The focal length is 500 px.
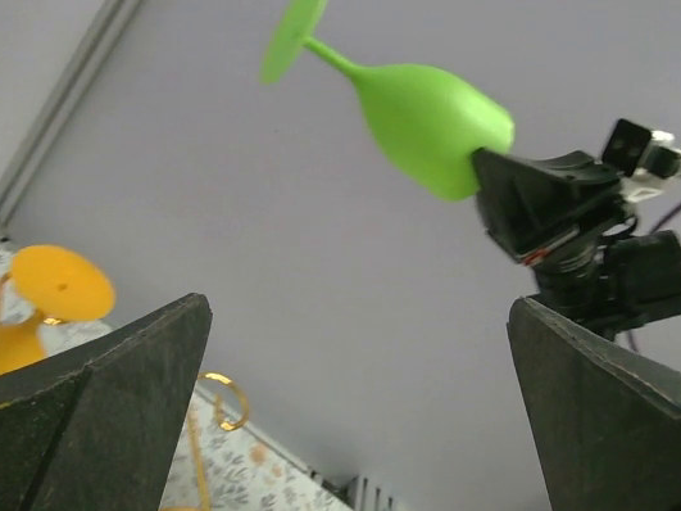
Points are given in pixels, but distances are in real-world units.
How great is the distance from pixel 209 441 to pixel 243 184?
37.5 cm

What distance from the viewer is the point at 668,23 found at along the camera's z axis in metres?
0.572

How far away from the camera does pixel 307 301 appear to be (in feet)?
2.579

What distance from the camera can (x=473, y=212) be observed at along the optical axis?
69.4cm

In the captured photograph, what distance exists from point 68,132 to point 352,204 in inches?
16.90

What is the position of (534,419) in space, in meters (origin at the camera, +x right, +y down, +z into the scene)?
(0.050, 0.042, 0.126)

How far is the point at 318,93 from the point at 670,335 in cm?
62.9

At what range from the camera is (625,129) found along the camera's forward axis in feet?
1.296

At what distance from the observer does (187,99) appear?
0.699 metres

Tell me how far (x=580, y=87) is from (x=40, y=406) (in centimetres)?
68.3

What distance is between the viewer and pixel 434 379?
2.642 feet

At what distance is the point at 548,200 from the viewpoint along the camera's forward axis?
1.197 ft

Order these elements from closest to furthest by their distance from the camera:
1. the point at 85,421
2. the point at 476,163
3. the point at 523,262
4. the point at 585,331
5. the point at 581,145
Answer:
1. the point at 85,421
2. the point at 585,331
3. the point at 476,163
4. the point at 523,262
5. the point at 581,145

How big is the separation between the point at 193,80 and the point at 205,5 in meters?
0.098

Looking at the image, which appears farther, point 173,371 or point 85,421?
point 173,371

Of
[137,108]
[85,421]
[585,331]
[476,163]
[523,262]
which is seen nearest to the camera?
[85,421]

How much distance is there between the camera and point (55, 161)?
2.495ft

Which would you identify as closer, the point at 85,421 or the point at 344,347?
the point at 85,421

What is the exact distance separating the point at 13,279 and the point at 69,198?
18.93 inches

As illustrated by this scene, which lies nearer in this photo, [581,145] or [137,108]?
[581,145]

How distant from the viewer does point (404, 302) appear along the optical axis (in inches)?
30.02

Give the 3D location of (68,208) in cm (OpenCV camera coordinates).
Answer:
(-42.0, -7.3, 78.7)

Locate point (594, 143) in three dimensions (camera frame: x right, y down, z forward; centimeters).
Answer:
(33.4, -14.8, 63.3)
